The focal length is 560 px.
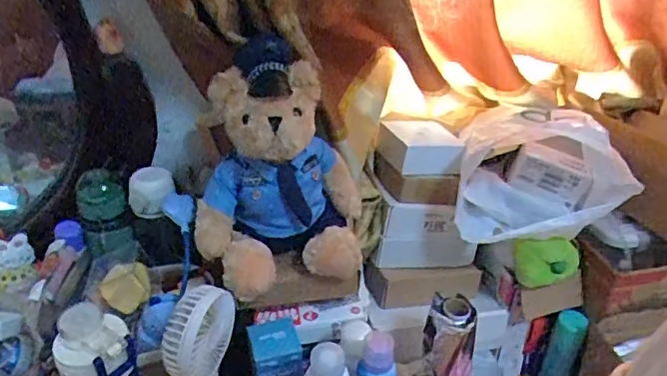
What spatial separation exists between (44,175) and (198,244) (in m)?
0.566

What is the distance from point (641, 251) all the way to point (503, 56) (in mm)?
356

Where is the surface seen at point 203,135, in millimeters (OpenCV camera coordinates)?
(-189, -76, 809)

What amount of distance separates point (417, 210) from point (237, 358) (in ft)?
1.041

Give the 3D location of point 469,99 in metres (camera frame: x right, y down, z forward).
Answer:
(0.218, -0.141, 0.892)

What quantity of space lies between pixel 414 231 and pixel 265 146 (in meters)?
0.316

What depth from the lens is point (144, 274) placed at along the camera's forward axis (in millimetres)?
720

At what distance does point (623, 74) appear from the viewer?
98.7cm

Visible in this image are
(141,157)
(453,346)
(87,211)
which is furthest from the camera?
(141,157)

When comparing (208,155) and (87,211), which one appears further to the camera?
(208,155)

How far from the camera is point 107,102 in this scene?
76.9cm

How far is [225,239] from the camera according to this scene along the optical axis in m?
0.625

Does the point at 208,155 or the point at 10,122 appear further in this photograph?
the point at 10,122

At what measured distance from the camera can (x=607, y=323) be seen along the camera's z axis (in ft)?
2.655

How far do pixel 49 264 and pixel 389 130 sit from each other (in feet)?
1.568

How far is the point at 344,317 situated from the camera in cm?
72.3

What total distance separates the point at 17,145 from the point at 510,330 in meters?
0.985

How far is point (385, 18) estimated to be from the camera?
0.771 metres

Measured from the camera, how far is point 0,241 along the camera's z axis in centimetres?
77.8

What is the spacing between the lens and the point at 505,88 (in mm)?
814

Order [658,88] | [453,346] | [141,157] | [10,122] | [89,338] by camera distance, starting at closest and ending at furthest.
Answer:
[89,338]
[453,346]
[141,157]
[658,88]
[10,122]

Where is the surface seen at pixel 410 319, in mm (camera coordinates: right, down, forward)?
(116, 197, 837)

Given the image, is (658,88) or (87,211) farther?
(658,88)
